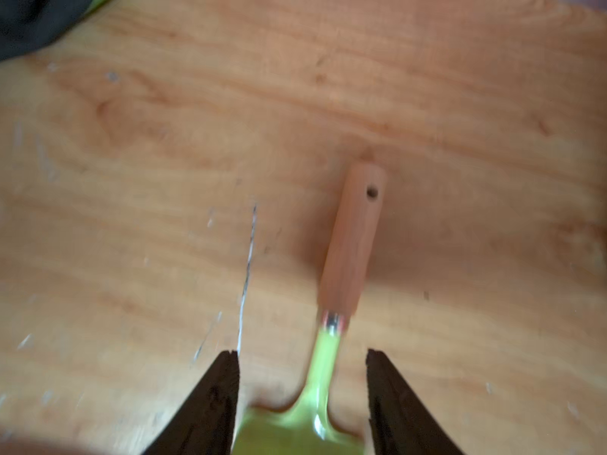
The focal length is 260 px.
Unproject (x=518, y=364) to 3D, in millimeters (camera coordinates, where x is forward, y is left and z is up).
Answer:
(150, -127, -76)

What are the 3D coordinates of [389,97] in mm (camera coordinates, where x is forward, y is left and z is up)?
(166, -57, 80)

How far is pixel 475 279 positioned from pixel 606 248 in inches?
3.34

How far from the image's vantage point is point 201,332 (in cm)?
15.3

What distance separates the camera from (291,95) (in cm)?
16.6

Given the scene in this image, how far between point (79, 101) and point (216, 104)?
8.9 centimetres

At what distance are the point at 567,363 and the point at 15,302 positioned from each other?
331 millimetres

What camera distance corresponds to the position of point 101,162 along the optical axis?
6.43 inches

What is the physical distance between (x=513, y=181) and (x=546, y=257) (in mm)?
47

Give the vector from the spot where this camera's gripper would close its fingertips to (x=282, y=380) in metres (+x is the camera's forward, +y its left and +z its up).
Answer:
(0.054, 0.014, -0.034)

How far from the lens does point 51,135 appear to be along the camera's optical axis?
165mm

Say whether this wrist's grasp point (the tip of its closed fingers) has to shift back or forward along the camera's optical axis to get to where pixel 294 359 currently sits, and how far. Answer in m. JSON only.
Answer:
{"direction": "forward", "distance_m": 0.055}

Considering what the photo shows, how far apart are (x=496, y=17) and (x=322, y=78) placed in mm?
128

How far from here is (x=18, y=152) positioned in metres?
0.164

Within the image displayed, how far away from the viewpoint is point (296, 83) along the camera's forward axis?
0.167 m

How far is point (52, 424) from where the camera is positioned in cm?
15.0

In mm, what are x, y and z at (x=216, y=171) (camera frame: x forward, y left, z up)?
(162, 55, 33)

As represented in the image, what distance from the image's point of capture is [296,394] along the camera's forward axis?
0.489 ft

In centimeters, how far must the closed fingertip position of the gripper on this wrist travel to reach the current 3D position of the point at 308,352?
5.8

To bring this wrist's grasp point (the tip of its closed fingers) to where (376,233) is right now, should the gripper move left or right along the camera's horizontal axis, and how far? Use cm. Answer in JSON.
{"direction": "right", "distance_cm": 4.3}

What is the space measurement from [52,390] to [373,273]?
0.198 metres

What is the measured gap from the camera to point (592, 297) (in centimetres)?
15.3
